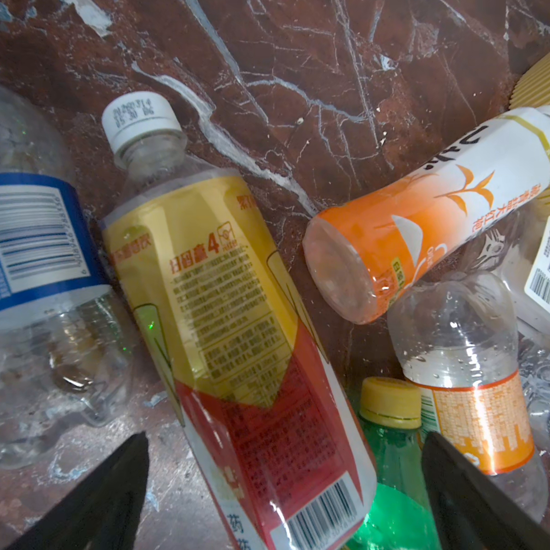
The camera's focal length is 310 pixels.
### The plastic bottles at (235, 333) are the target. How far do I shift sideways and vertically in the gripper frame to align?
Left: 16 millimeters / up: 21 millimeters

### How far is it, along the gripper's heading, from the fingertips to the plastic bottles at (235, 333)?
Approximately 28 millimeters

